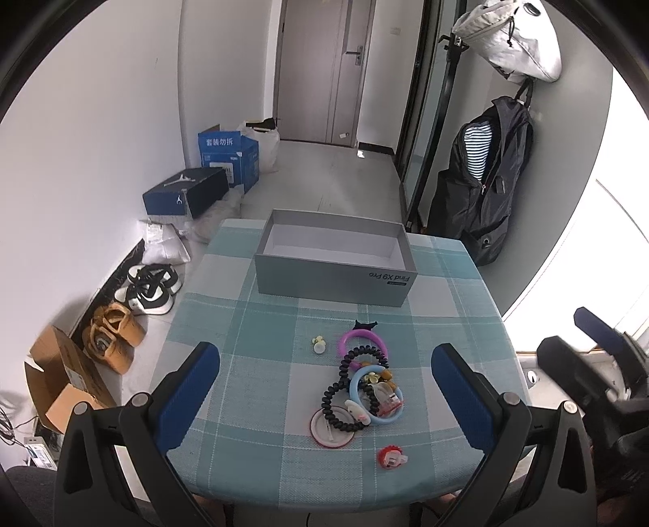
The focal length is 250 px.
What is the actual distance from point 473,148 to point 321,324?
18.25 inches

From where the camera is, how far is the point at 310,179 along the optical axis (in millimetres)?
1572

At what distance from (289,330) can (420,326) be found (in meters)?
0.160

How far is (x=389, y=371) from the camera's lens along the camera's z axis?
0.224 m

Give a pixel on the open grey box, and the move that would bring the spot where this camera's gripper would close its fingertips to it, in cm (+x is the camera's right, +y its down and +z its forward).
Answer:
[333,276], offset (1.0, -3.5, 14.3)

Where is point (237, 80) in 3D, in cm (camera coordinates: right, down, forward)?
(-63.2, -142.5, 131.7)

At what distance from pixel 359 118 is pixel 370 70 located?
523 mm

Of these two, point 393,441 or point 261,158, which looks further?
point 261,158

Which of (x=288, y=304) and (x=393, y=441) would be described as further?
(x=288, y=304)

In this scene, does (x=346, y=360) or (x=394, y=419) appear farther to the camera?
(x=346, y=360)

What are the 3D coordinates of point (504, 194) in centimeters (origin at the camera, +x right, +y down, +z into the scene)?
(39.5, -18.0, 42.2)

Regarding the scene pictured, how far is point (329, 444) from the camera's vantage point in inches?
7.32

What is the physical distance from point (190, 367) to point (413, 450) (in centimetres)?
21.5

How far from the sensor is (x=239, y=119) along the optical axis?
1.582 m

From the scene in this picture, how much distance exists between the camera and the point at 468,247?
511 millimetres

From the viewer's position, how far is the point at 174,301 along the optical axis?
2.514 feet

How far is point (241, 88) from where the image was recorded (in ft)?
4.671

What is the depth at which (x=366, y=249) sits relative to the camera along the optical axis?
1.186ft
